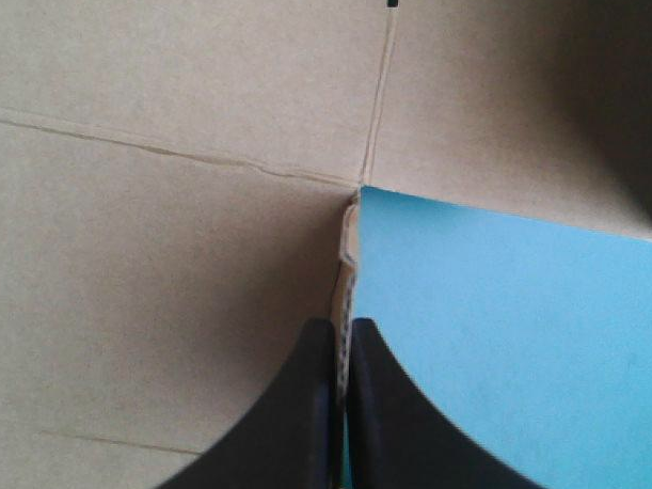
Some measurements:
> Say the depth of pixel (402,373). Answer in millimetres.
roughly 95 millimetres
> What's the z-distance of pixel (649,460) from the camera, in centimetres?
roughly 28.3 centimetres
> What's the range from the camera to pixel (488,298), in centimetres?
roughly 25.2 centimetres
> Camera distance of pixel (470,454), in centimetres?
roughly 7.1 centimetres
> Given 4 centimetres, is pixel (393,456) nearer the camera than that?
no
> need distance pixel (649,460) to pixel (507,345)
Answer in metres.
roughly 0.109 metres
